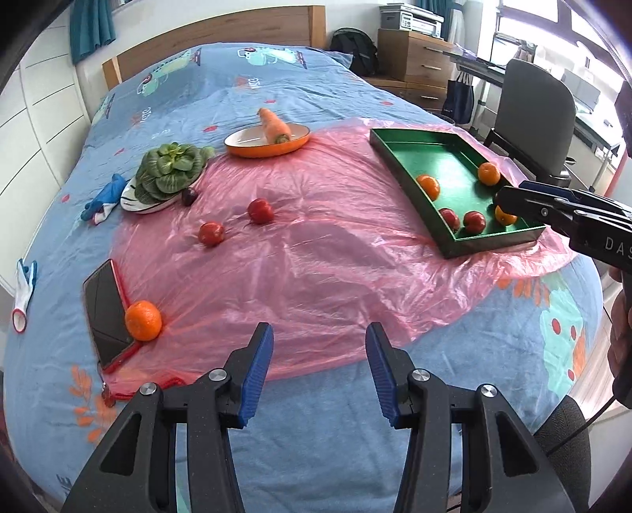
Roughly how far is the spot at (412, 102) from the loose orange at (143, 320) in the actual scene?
194.2 cm
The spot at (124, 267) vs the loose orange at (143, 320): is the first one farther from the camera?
yep
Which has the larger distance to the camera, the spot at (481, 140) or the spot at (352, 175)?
the spot at (481, 140)
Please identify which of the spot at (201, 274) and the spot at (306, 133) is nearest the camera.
the spot at (201, 274)
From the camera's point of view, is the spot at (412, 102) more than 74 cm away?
yep
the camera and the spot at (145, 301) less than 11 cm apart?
nope
